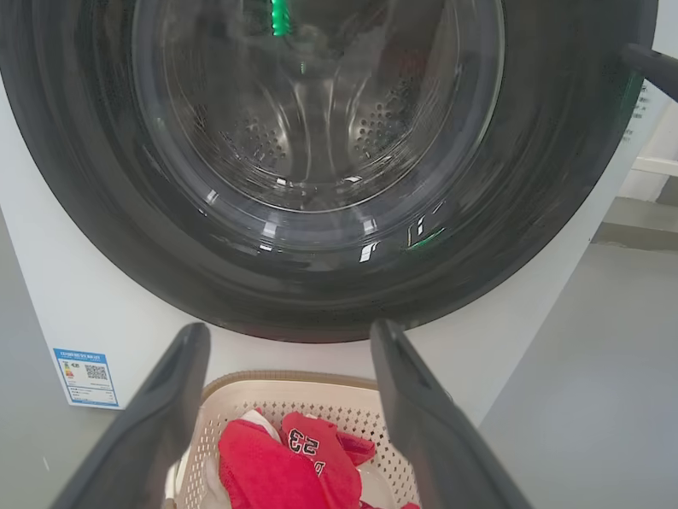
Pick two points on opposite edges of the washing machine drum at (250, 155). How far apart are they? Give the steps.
True span: about 48.2 cm
Edge pixels: (32, 155), (611, 155)
Span in pixels = 611 - 32 = 579 px
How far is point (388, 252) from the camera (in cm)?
42.1
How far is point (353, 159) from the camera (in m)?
0.423
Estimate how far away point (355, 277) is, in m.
0.426
